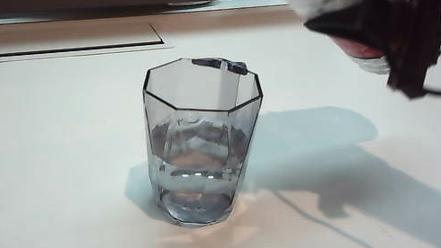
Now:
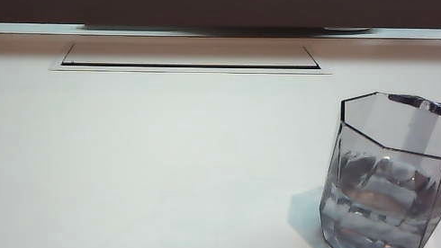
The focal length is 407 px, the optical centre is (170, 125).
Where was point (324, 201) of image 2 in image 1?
[151, 170]
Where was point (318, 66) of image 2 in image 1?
[161, 41]
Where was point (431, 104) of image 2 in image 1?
[229, 64]
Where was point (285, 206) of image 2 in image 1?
[124, 179]
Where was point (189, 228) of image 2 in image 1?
[23, 221]
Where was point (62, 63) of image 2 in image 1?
out of view
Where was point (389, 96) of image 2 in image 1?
[192, 61]
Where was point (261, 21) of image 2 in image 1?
[105, 0]
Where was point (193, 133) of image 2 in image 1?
[33, 122]
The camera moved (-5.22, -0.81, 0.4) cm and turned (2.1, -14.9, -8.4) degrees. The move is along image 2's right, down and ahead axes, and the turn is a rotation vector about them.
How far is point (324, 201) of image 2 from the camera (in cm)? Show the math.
Match in image 1: (151, 170)
Lens distortion: small
With the camera's turn undone = (151, 170) rotated by (-2.1, 14.9, 8.4) degrees = (250, 191)
Disparity in x = 250 - 324 = -74 px
Pixels from centre = 250 - 170 = 80 px
Depth = (focal length × move right - pixels from centre × move ahead) / disparity = (407 × (-5.22) - 80 × 0.4) / (-74) = (-2124.54 - 32) / (-74) = -2156.54 / (-74) = 29.1 cm
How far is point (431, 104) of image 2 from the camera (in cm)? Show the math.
Match in image 1: (229, 64)
Lens distortion: small
With the camera's turn undone = (229, 64) rotated by (-2.1, 14.9, 8.4) degrees = (351, 93)
Disparity in x = 351 - 431 = -80 px
Pixels from centre = 351 - 170 = 181 px
Depth = (focal length × move right - pixels from centre × move ahead) / disparity = (407 × (-5.22) - 181 × 0.4) / (-80) = (-2124.54 - 72.4) / (-80) = -2196.94 / (-80) = 27.5 cm
